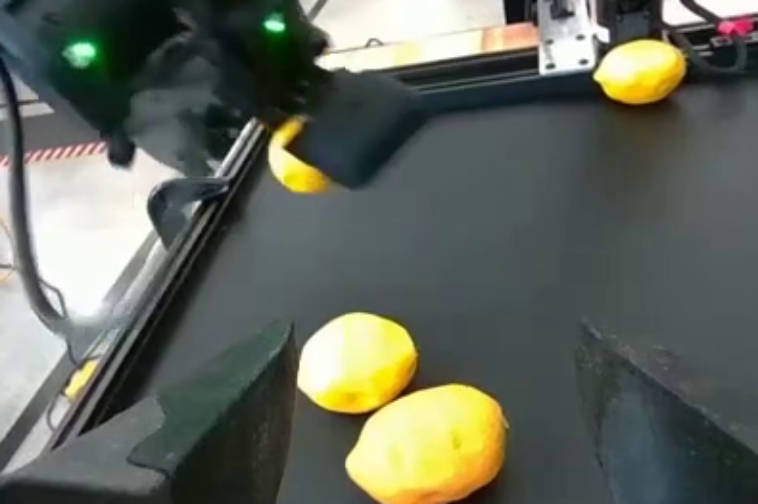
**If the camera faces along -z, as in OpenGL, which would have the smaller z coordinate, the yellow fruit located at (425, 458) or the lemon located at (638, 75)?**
the lemon

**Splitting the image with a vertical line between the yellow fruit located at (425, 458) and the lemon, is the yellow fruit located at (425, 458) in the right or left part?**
left

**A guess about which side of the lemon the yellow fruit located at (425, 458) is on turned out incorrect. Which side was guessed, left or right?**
right

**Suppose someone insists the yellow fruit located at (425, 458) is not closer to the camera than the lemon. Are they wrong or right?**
wrong

